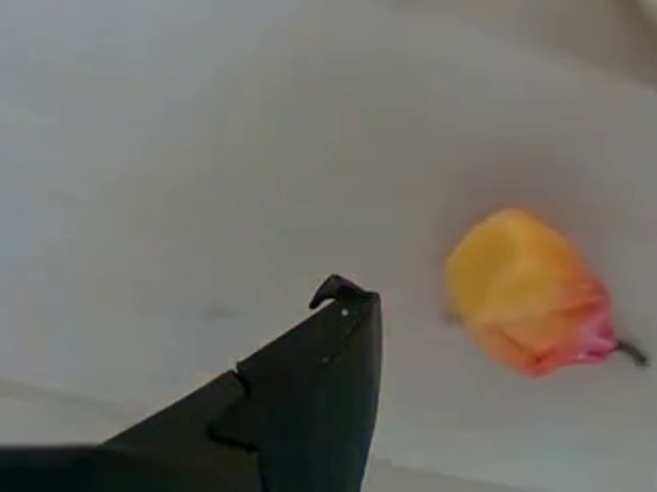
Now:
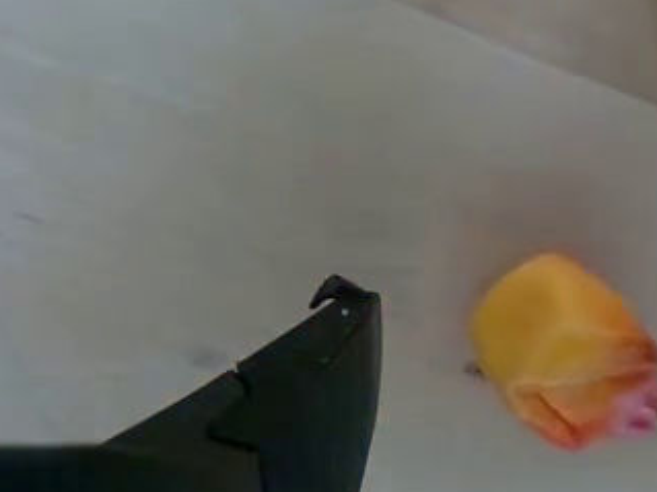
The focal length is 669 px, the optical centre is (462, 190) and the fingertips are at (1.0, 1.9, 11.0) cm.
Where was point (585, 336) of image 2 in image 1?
[533, 274]
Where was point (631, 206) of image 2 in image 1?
[582, 162]
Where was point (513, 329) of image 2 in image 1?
[474, 275]
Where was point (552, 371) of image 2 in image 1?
[505, 306]
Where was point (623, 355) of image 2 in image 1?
[574, 290]
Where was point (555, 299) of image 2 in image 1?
[513, 246]
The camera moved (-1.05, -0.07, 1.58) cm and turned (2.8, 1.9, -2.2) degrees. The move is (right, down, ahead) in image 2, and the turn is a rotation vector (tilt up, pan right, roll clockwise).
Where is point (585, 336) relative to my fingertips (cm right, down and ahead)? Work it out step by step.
In image 1: (533, 274)
Lens distortion: small
Without the rotation = (533, 274) rotated by (-2.8, -1.9, 2.2) degrees = (507, 309)
Disparity in x = 507 - 585 = -78 px
Pixels from centre = 507 - 462 = 45 px
Depth = (focal length * move right - pixels from centre * move ahead) / disparity = (669 * (-1.05) - 45 * 1.58) / (-78) = (-702.45 - 71.1) / (-78) = -773.55 / (-78) = 9.9 cm
Right of the camera = (x - centre x) * depth / focal length = (585 - 462) * 9.9 / 669 = 1.8 cm
Down from the camera = (y - centre y) * depth / focal length = (336 - 190) * 9.9 / 669 = 2.2 cm
From the fingertips = (right, down, depth) - fingertips = (1.8, 2.2, 9.9) - (1.0, 1.9, 11.0) = (0.8, 0.3, -1.1) cm
If I closed now, would that point be between the fingertips? yes
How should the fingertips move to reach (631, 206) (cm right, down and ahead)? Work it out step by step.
In image 1: (582, 162)
Lens distortion: small
Without the rotation = (582, 162) rotated by (-2.8, -1.9, 2.2) degrees = (560, 199)
Disparity in x = 560 - 631 = -71 px
Pixels from centre = 560 - 462 = 98 px
Depth = (focal length * move right - pixels from centre * move ahead) / disparity = (669 * (-1.05) - 98 * 1.58) / (-71) = (-702.45 - 154.84) / (-71) = -857.29 / (-71) = 12.1 cm
Right of the camera = (x - centre x) * depth / focal length = (631 - 462) * 12.1 / 669 = 3.1 cm
Down from the camera = (y - centre y) * depth / focal length = (206 - 190) * 12.1 / 669 = 0.3 cm
From the fingertips = (right, down, depth) - fingertips = (3.1, 0.3, 12.1) - (1.0, 1.9, 11.0) = (2.1, -1.6, 1.1) cm
If I closed now, would that point be between the fingertips? no
